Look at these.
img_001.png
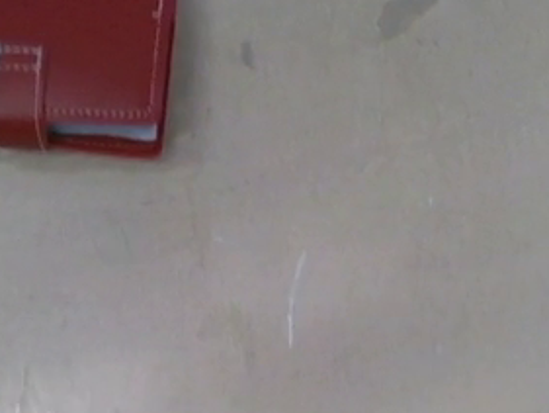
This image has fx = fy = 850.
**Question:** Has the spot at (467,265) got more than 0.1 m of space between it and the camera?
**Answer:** yes

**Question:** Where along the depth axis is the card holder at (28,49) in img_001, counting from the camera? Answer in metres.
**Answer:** The card holder at (28,49) in img_001 lies at roughly 0.300 m from the camera.

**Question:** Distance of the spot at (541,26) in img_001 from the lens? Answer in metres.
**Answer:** The spot at (541,26) in img_001 has a depth from the camera of 0.349 m.

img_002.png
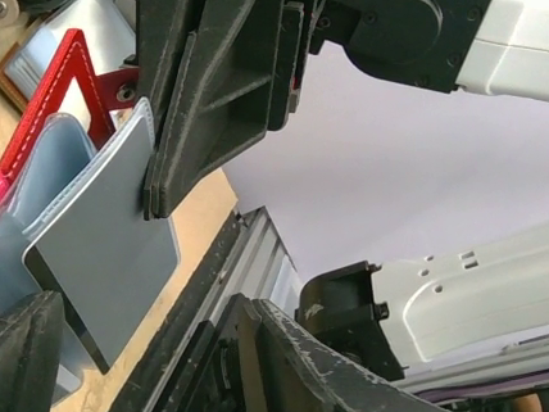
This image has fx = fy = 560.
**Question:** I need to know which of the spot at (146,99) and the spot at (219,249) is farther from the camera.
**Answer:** Given the spot at (146,99) and the spot at (219,249), the farther one from the lens is the spot at (219,249).

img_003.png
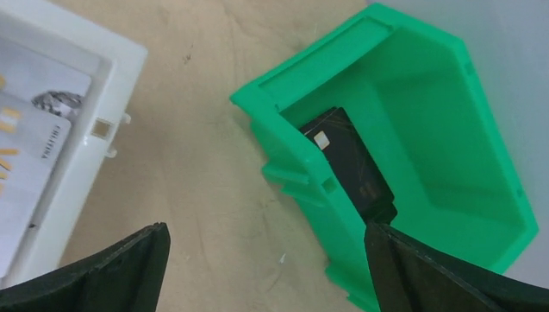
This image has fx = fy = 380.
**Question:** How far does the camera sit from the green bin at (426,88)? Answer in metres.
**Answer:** The camera's distance to the green bin at (426,88) comes out to 0.242 m.

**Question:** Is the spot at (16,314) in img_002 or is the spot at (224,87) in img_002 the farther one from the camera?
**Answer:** When the spot at (16,314) in img_002 and the spot at (224,87) in img_002 are compared by camera distance, the farther is the spot at (224,87) in img_002.

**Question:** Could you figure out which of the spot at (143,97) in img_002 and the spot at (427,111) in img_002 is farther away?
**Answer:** Depth comparison of the spot at (143,97) in img_002 and the spot at (427,111) in img_002: the farther is the spot at (427,111) in img_002.

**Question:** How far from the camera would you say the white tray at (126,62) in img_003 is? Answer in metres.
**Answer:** The camera's distance to the white tray at (126,62) in img_003 comes out to 0.138 m.

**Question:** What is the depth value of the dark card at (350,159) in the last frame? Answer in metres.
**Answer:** Measured from the camera, the dark card at (350,159) in the last frame is 0.275 m away.

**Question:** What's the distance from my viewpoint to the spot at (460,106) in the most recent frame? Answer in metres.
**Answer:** Seen from the camera, the spot at (460,106) in the most recent frame lies at a depth of 0.230 m.

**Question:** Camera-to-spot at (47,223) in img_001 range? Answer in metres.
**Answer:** The depth of the spot at (47,223) in img_001 is 0.324 m.

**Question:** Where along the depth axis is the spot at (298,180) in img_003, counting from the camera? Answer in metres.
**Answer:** The depth of the spot at (298,180) in img_003 is 0.207 m.

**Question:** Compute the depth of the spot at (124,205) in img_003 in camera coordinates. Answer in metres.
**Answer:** Measured from the camera, the spot at (124,205) in img_003 is 0.216 m away.

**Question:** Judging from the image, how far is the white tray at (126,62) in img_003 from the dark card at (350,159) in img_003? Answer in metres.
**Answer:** The estimated distance from the dark card at (350,159) in img_003 to the white tray at (126,62) in img_003 is 0.180 m.

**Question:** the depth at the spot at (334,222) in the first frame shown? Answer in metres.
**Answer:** Along the camera's viewing axis, the spot at (334,222) in the first frame shown is 0.331 m out.

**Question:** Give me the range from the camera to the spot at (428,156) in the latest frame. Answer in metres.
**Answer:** The spot at (428,156) in the latest frame lies at roughly 0.275 m from the camera.

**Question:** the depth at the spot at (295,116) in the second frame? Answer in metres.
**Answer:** The camera is separated from the spot at (295,116) in the second frame by 0.676 m.

